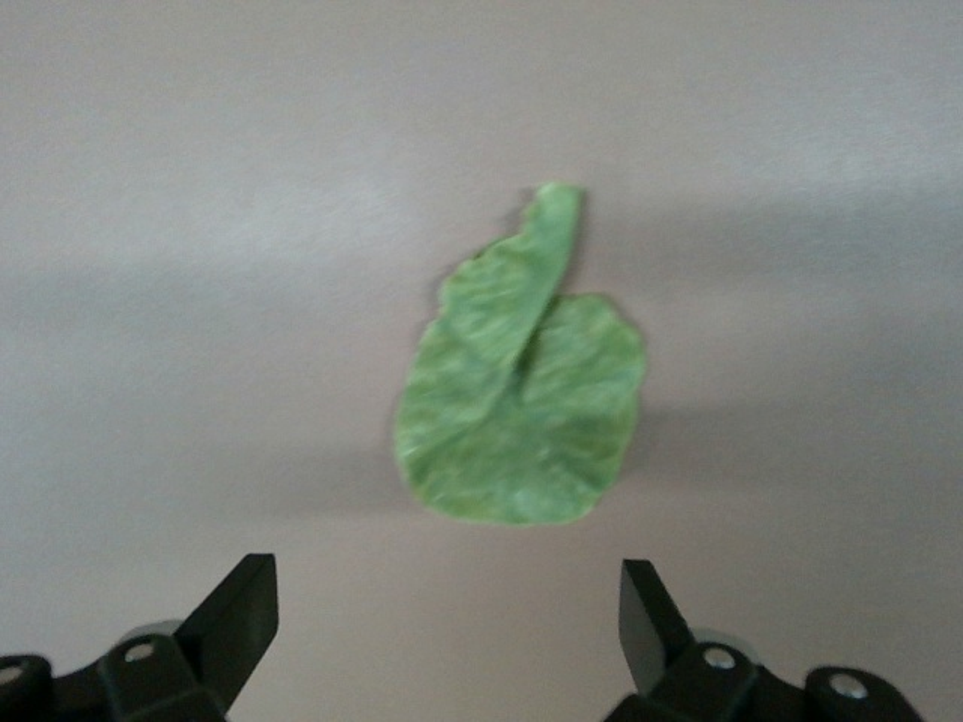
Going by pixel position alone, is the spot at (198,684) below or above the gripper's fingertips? below
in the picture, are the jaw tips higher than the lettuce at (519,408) no
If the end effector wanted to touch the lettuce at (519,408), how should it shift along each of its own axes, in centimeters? 2.5 centimetres to the right, 3.7 centimetres up, 9.2 centimetres forward
